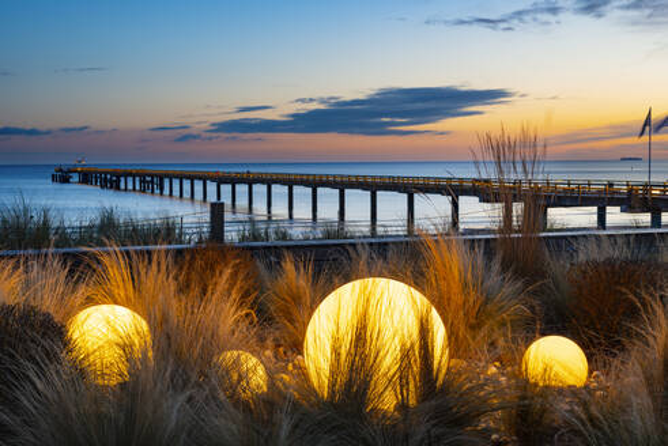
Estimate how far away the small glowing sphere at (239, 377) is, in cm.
337.9
